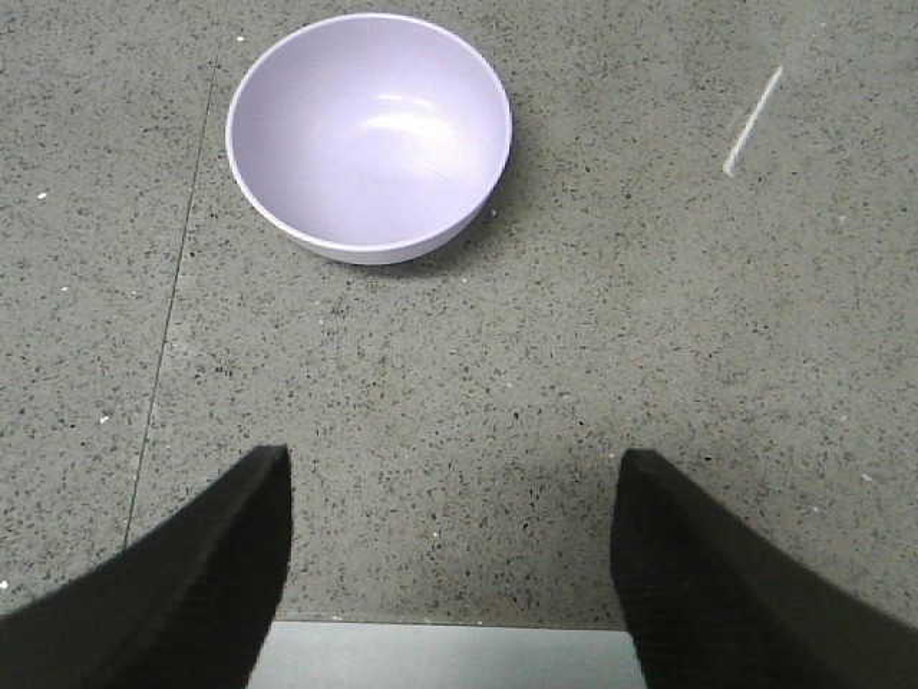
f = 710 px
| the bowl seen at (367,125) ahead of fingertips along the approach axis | 0.295 m |
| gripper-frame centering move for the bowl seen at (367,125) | left: 0.045 m / up: 0.032 m |
